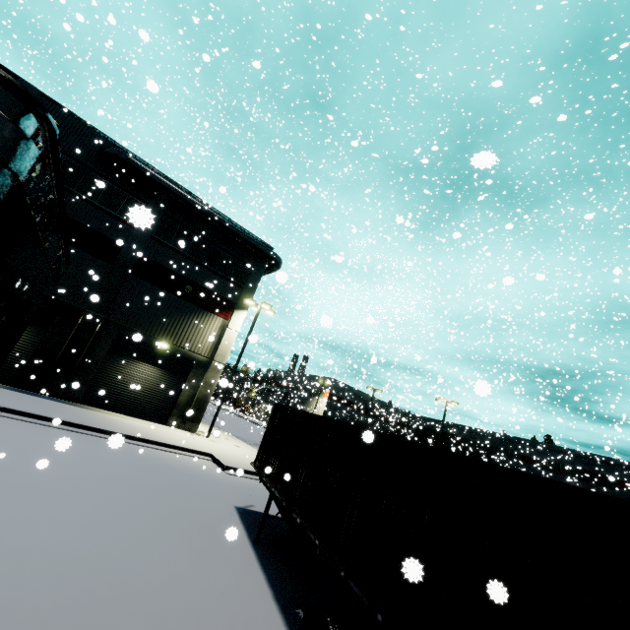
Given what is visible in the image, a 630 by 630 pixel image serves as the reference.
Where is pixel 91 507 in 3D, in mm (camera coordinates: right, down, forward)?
(-5235, 4499, 7363)

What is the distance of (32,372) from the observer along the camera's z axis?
16641mm

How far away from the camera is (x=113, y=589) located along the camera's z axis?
5043 mm

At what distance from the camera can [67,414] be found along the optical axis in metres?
14.2

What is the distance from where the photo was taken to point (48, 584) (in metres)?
4.69

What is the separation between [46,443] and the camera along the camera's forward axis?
415 inches

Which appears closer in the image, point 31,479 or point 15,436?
point 31,479

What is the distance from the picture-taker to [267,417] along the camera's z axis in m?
63.5

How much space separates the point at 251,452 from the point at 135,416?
7697 millimetres

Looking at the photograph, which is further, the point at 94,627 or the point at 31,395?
the point at 31,395

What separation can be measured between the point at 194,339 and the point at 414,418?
53638 millimetres

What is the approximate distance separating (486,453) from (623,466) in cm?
1498

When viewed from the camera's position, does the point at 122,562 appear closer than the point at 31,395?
Yes

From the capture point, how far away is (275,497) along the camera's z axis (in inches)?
363

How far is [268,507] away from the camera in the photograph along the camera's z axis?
8641 mm

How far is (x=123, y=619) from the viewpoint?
4.52 meters

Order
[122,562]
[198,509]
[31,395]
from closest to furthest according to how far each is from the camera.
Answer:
1. [122,562]
2. [198,509]
3. [31,395]

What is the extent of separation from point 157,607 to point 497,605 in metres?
4.99

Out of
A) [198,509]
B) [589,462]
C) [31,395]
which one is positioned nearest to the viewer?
[198,509]

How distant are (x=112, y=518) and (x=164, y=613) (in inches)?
128

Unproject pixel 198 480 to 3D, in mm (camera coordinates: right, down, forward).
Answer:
(-4493, 6389, 12133)

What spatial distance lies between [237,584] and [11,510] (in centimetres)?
469

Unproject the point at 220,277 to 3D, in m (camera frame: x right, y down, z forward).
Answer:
(-6.96, -2.78, 23.09)
